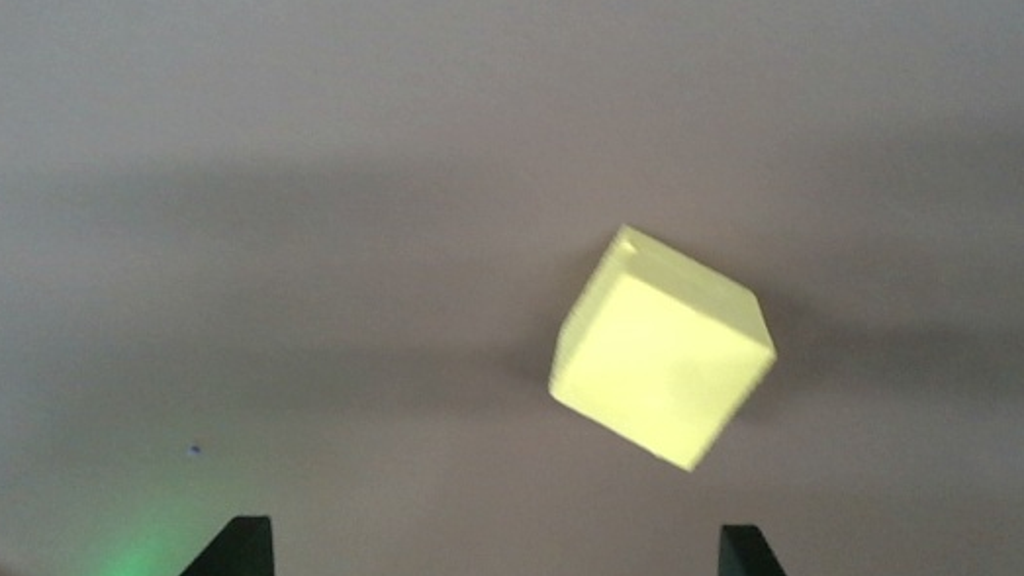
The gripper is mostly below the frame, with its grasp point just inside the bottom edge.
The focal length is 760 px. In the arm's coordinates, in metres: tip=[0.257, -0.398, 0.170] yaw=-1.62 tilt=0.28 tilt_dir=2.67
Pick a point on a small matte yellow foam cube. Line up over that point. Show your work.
Small matte yellow foam cube: at (666, 345)
Where the gripper would land: (568, 280)
Gap right in the picture: about 0.040 m
Gap up in the picture: about -0.002 m
Picture right, in the arm's axes = (cos(yaw), sin(yaw)) = (cos(-1.62), sin(-1.62)) = (-0.049, -0.999)
Picture up, in the arm's axes = (-sin(yaw), cos(yaw)) = (0.999, -0.049)
Move = gap right * picture right + gap up * picture up = 0.040 * (-0.049, -0.999) + (-0.002) * (0.999, -0.049) = (-0.004, -0.040) m
Target = tip + move = (0.257, -0.398) + (-0.004, -0.040) = (0.253, -0.438) m
Distance to move = sqrt((-0.004)^2 + (-0.040)^2) = 0.040 m
Lined up to begin with (within 0.02 m)? 0.040 >= 0.02, so no
